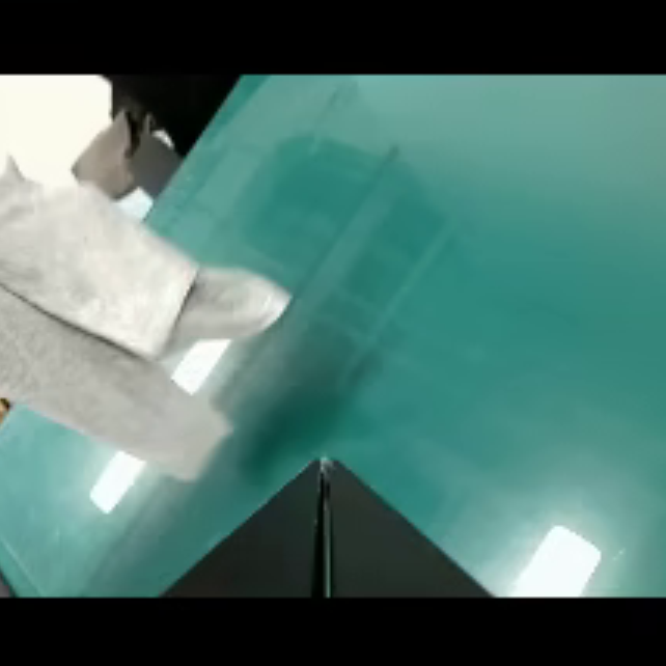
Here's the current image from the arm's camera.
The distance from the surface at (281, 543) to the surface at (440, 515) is 16 in.
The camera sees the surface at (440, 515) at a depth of 20 in.
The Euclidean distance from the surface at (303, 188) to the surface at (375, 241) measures 5 in.
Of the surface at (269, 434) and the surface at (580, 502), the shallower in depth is the surface at (580, 502).
